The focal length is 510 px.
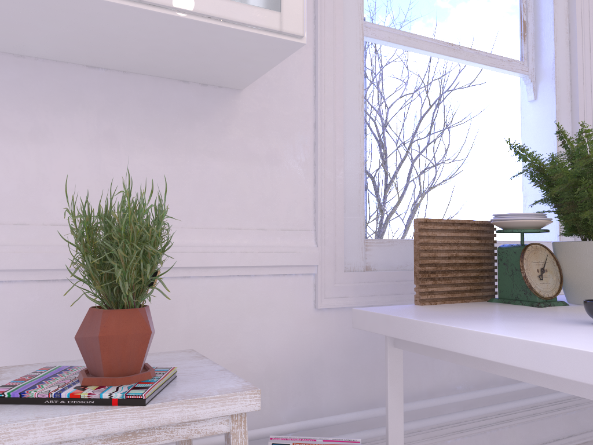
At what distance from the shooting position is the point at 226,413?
0.83 meters

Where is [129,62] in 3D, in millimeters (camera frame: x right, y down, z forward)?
(-418, -399, 1286)

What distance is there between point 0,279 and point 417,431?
136 cm

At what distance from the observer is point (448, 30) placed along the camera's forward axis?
2.11m

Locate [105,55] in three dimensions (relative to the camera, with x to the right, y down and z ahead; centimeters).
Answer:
(-46, -40, 124)

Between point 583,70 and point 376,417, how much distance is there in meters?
1.77

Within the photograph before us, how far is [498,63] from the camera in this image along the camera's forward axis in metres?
2.22

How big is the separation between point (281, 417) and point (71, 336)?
64cm

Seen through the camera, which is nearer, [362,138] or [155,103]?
[155,103]

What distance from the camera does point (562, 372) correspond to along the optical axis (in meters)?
0.80

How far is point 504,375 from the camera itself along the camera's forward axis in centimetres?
101

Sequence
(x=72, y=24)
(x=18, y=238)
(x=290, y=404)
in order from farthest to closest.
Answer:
1. (x=290, y=404)
2. (x=18, y=238)
3. (x=72, y=24)

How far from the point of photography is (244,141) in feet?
4.92

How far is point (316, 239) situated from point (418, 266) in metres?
0.34

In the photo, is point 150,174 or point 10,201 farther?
point 150,174

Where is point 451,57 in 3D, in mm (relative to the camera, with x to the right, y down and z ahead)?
(631, -674, 2092)

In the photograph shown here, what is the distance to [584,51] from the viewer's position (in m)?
2.29

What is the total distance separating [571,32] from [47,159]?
7.30 feet

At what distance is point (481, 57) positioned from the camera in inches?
85.6

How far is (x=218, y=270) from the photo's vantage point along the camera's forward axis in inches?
56.5

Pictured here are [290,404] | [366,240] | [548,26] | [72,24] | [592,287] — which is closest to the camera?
[72,24]

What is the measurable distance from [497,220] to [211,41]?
90 centimetres
